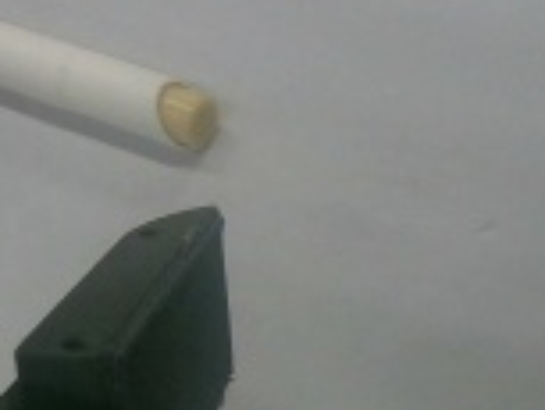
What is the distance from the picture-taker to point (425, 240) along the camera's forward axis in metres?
0.136

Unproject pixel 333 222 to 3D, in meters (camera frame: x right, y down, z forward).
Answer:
(0.011, 0.003, 0.143)

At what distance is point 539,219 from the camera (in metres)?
0.133

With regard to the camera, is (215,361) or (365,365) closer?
(215,361)

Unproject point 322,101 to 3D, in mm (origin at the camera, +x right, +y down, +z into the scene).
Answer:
(11, -20, 157)

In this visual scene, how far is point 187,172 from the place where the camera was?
15.6 cm

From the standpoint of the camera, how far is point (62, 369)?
0.071 metres

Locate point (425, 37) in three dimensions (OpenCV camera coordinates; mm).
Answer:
(32, -34, 159)

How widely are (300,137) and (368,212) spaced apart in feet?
0.072

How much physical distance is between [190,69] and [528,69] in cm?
6.9

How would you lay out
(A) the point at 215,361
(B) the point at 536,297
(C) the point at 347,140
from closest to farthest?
(A) the point at 215,361 < (B) the point at 536,297 < (C) the point at 347,140

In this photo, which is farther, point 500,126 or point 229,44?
point 229,44

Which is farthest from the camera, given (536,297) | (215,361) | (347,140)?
(347,140)

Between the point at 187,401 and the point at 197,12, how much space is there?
0.110m

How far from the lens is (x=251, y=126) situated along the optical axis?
15.8cm

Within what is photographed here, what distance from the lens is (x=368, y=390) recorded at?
126mm

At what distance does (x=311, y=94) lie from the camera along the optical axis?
6.23 inches

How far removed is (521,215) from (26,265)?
9.2 centimetres

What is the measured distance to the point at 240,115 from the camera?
0.523 ft

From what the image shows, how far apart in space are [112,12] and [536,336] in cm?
11.6

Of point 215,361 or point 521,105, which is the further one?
point 521,105

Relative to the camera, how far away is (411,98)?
152 mm
